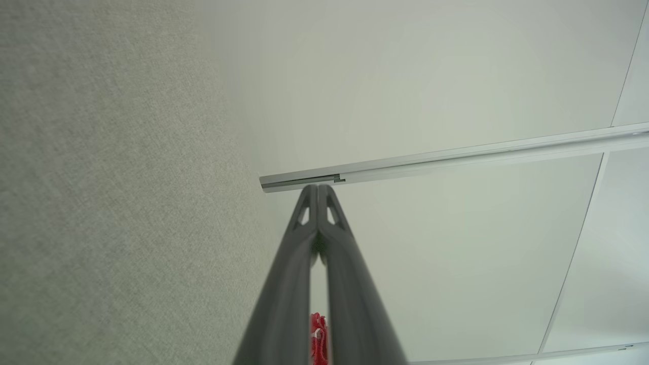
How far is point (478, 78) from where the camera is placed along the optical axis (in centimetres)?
61.0

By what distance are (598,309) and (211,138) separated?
139.5 cm

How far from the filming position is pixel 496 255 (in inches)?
32.32

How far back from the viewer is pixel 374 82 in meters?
0.632

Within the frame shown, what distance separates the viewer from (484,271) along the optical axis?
0.853 meters

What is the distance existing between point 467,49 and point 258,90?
52.7 centimetres

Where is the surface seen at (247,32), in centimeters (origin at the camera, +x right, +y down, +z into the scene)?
(-18.7, -34.6, 60.3)

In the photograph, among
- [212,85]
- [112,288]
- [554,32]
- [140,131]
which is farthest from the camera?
[554,32]

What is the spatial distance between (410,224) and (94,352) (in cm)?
78.8

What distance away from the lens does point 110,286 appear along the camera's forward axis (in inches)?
6.05

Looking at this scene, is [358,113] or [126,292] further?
[358,113]

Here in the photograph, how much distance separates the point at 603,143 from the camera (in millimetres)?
645

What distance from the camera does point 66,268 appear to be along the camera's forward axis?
13.2 centimetres

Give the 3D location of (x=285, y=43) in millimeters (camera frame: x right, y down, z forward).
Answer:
(-94, -320, 608)

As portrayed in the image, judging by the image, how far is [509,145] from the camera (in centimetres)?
67.2

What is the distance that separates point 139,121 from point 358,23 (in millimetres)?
545

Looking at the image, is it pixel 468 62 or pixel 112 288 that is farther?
pixel 468 62

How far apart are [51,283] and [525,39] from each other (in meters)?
0.848

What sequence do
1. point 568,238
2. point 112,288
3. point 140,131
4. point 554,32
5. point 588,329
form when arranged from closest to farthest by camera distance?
point 112,288
point 140,131
point 554,32
point 568,238
point 588,329

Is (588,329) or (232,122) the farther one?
(588,329)

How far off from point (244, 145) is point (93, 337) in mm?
286

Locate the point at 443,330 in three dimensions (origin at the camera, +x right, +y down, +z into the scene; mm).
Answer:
(491, 646, 1003)

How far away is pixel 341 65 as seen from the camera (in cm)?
62.0
